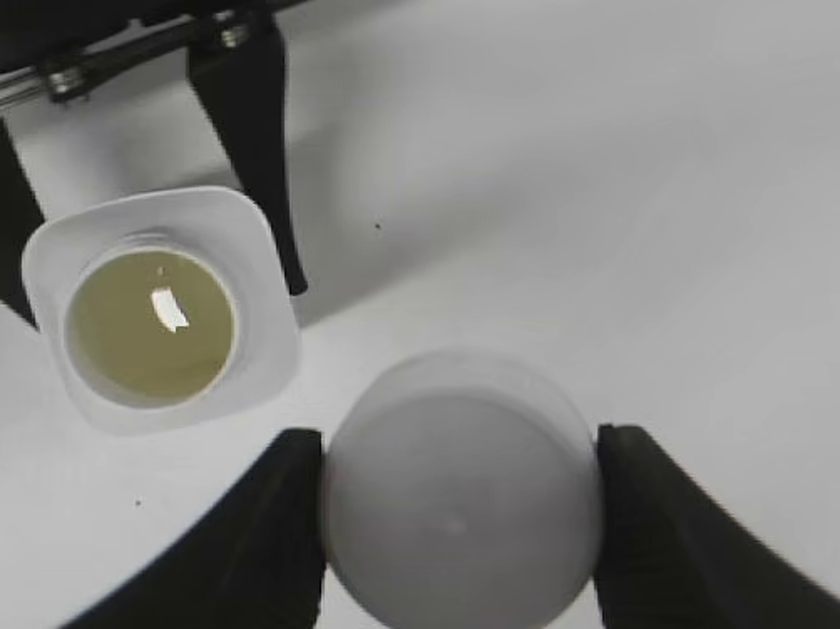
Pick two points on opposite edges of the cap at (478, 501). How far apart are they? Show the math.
Real size: about 3.5 cm
Edges: (322, 501), (599, 501)
Size in pixels = 599 - 322 = 277 px
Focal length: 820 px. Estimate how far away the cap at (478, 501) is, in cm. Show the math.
Distance from the camera = focal length * real size / size in pixels = 820 * 3.5 / 277 = 10.4 cm
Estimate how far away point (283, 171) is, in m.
0.201
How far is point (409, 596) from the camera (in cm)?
10.4
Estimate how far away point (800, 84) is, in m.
0.320
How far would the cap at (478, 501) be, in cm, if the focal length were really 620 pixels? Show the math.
Distance from the camera = focal length * real size / size in pixels = 620 * 3.5 / 277 = 7.8 cm
